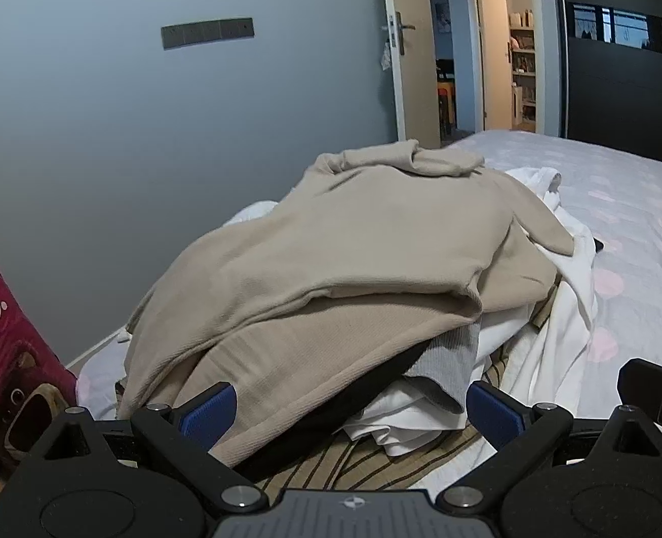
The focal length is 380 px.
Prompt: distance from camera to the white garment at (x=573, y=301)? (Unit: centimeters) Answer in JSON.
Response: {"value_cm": 34.4}

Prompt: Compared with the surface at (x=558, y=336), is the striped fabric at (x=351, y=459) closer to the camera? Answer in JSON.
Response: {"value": true}

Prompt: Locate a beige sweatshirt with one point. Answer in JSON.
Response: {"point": [351, 256]}

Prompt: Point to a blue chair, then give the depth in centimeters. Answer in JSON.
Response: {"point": null, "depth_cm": null}

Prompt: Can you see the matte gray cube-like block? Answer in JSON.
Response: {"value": false}

